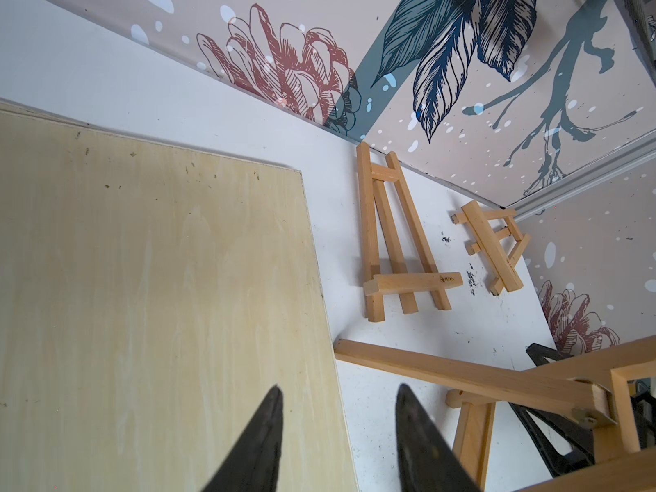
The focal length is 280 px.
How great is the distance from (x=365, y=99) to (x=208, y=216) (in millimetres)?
339

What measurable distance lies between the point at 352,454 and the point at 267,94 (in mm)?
482

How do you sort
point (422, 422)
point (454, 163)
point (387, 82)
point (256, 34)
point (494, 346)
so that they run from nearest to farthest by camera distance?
point (422, 422) < point (256, 34) < point (387, 82) < point (494, 346) < point (454, 163)

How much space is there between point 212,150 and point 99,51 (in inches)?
5.81

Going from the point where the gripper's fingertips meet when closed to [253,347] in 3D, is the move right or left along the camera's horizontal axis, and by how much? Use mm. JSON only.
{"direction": "left", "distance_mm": 74}

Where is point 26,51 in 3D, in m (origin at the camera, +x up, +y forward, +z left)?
(0.177, 0.275, 0.291)

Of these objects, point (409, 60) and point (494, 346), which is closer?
point (409, 60)

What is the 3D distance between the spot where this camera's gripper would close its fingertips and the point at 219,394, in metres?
0.186

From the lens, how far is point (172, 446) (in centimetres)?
21.4

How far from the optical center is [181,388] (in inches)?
9.02

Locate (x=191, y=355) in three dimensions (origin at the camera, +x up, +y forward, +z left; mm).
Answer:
(-86, 240, 114)

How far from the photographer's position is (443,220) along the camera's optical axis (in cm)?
57.3

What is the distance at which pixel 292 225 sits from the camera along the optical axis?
338 millimetres

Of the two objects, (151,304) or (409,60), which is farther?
(409,60)

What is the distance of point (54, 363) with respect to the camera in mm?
196

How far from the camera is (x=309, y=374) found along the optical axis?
0.932ft

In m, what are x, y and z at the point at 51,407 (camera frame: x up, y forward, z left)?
(-0.098, 0.190, 0.180)

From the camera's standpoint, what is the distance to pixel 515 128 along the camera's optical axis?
559 millimetres

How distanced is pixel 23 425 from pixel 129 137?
0.731ft

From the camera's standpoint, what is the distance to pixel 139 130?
0.305m

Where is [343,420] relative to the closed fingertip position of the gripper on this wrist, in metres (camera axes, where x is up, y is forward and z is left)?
(-0.117, 0.188, -0.013)

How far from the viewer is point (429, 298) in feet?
1.493

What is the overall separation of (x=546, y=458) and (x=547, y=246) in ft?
2.149

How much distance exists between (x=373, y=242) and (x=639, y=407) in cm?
30.6

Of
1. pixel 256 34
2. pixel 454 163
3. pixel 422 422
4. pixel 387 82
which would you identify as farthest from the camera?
pixel 454 163

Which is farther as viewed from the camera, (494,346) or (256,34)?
(494,346)

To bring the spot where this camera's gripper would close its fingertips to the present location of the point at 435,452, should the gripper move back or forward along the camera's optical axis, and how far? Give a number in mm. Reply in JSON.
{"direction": "back", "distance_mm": 30}
